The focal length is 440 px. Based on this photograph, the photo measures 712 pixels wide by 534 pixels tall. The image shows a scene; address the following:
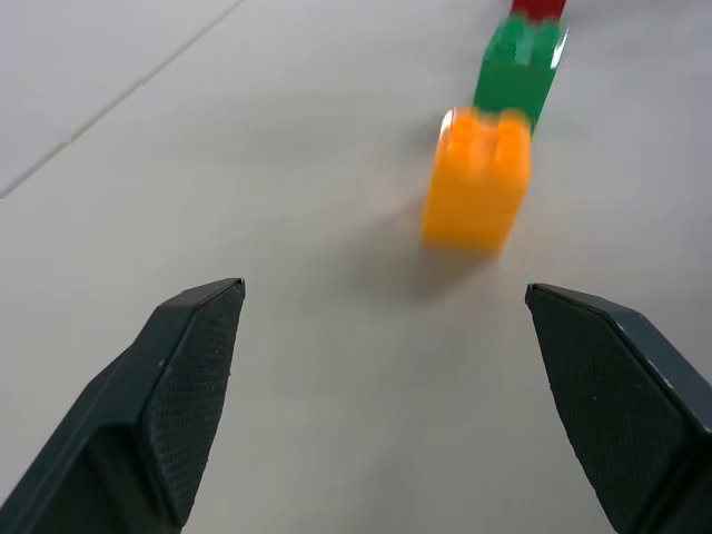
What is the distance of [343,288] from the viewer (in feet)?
0.527

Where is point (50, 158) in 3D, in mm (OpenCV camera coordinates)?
(-156, -57, 222)

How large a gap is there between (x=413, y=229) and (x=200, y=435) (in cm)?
12.6

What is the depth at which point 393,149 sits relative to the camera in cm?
20.7

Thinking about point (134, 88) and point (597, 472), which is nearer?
point (597, 472)

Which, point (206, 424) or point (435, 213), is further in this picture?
point (435, 213)

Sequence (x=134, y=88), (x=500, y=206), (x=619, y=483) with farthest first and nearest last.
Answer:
(x=134, y=88) → (x=500, y=206) → (x=619, y=483)

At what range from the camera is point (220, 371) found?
0.275 ft

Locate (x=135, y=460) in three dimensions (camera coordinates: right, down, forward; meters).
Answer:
(-0.030, 0.026, 0.059)

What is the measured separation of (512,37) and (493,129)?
0.087m

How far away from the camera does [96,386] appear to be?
0.201 ft

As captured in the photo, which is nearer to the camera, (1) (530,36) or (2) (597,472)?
(2) (597,472)

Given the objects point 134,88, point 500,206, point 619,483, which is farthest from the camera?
point 134,88

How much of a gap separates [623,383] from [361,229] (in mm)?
123

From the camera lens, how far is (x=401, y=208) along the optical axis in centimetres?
18.4

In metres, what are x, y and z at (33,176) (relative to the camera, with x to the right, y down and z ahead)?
(-0.158, -0.046, 0.212)

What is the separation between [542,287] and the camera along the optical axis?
0.098m

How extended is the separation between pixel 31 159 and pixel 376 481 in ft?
0.767

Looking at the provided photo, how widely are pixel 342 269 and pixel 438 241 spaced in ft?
0.136

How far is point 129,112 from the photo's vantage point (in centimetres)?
24.3

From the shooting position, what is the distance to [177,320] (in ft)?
0.231

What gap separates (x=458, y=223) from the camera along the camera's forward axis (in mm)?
168

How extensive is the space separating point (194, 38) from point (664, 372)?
13.40 inches
